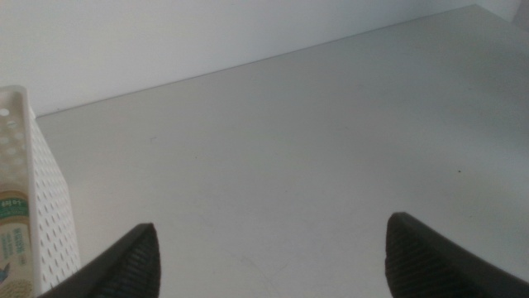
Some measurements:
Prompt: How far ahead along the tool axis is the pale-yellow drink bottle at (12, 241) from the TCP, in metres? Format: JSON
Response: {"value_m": 0.196}

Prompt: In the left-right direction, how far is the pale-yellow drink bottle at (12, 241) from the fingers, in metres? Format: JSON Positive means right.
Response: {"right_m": -0.238}

